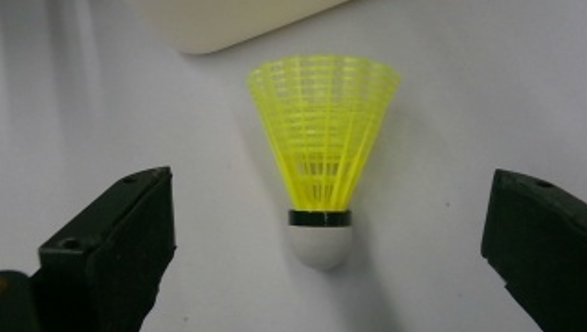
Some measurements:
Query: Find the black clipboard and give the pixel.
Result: Black clipboard not found.
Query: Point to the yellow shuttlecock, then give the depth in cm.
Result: (323, 158), 15.7 cm
